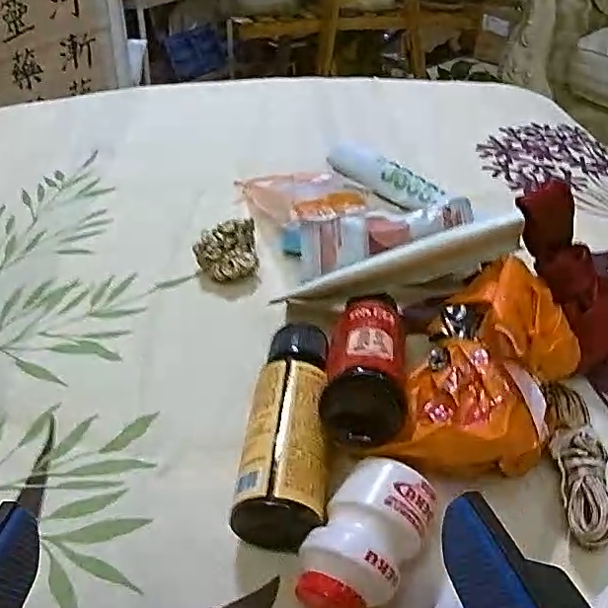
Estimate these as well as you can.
(1) Length of the straight line joining the dark red cloth at 589,296 and the orange plastic bag at 502,341? Measure in centimetres. Answer in a sentence.
Solution: The Euclidean distance from the dark red cloth at 589,296 to the orange plastic bag at 502,341 measures 6.1 cm.
(2) Which is further into the scene, the dark red cloth or the small white bottle at 354,559? Answer in a sentence.
Solution: Of the dark red cloth and the small white bottle at 354,559, the more distant from the viewpoint is the dark red cloth.
(3) I'd like to know the width of the gold-labelled dark bottle at 282,474. Measure in centimetres. Answer in a sentence.
Solution: Side to side, the width of the gold-labelled dark bottle at 282,474 is about 2.2 cm.
